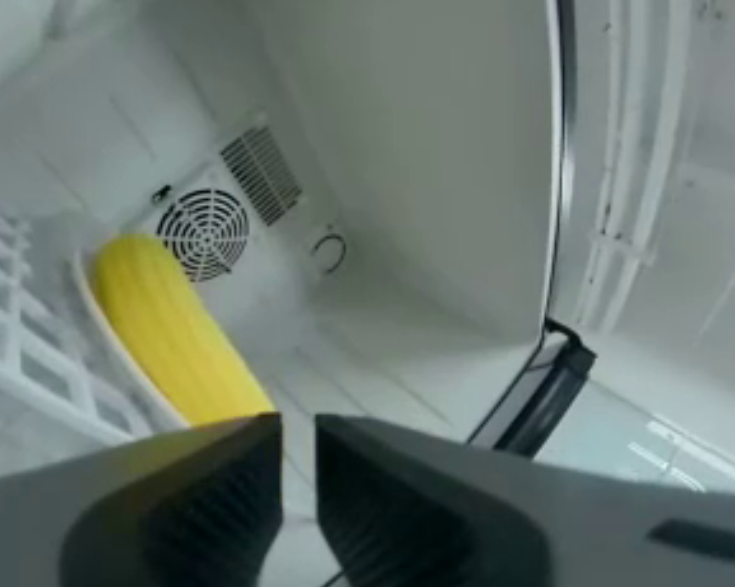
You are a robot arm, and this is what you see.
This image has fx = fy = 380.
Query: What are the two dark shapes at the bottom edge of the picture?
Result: The gripper's fingers
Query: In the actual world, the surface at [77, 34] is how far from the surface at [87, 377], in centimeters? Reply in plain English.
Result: It's about 19.3cm.
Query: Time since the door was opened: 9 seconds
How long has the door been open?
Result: The door has been open for 9 seconds.
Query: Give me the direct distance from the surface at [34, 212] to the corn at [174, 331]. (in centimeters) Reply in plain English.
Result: Approximately 13.7cm.
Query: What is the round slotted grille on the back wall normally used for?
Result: It lets air flow through while covering the opening behind it.
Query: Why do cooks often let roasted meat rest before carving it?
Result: Resting helps the meat hold on to its juices when it is cut.
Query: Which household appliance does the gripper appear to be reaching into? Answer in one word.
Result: Refrigerator
